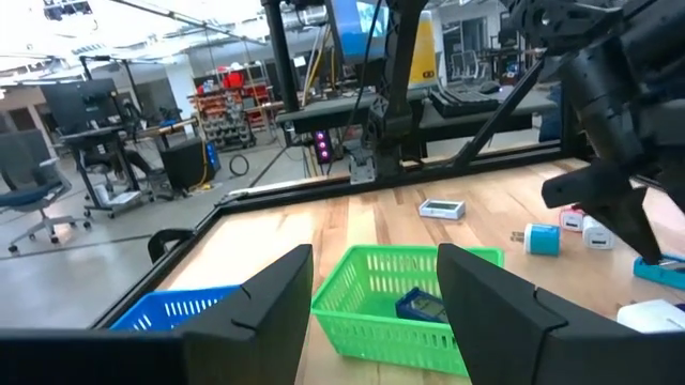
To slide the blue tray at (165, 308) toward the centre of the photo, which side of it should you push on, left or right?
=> Left
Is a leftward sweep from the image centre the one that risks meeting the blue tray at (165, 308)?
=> Yes
